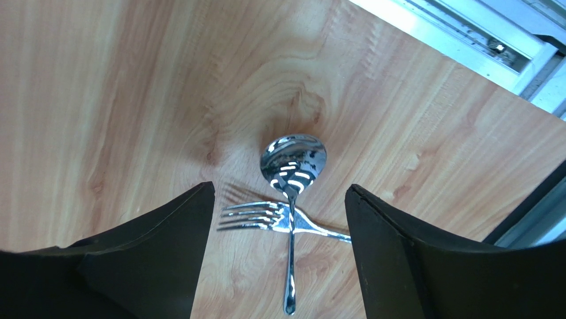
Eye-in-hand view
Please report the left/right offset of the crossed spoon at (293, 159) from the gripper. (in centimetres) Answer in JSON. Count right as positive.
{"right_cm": 0.8}
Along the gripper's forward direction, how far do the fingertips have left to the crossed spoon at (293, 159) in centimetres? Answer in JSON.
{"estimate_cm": 1.3}
